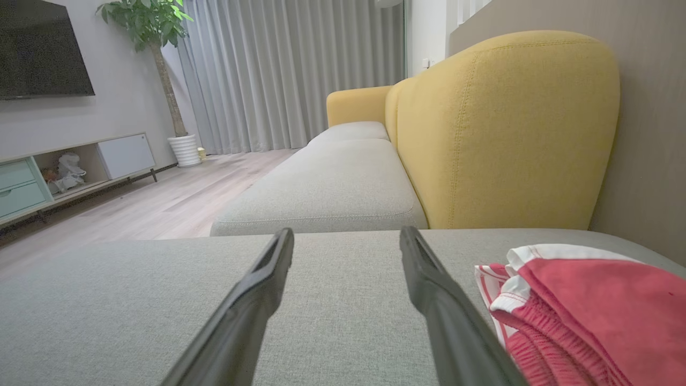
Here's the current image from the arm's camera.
Let me know the depth of the surface at <67, 118>.
2.11 meters
please estimate depth for the TV cabinet
2.01 meters
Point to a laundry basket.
Not in this picture
